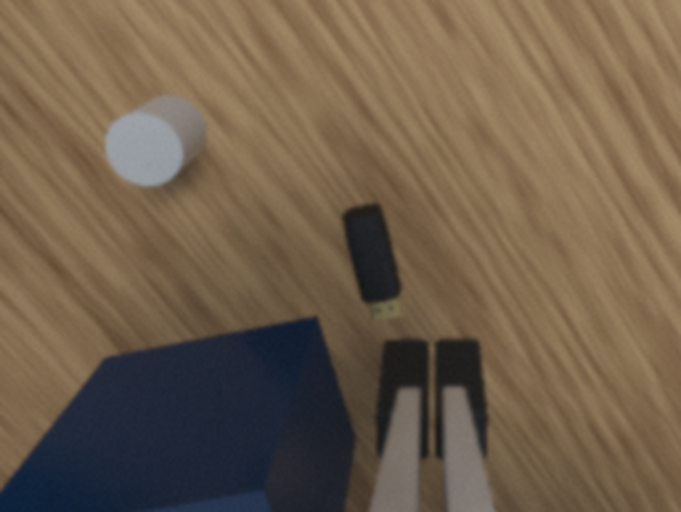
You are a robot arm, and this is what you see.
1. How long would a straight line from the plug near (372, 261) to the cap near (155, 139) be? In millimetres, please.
My estimate is 59 mm.
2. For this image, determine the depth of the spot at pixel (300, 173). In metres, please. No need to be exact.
Roughly 0.17 m from the viewpoint.
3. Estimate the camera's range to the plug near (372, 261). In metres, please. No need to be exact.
About 0.17 m from the camera.
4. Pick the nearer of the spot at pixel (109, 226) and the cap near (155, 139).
The cap near (155, 139).
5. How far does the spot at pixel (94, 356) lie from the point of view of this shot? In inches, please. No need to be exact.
Its depth is about 8 in.
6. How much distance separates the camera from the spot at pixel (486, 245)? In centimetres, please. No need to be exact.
The spot at pixel (486, 245) sits about 17 cm away.
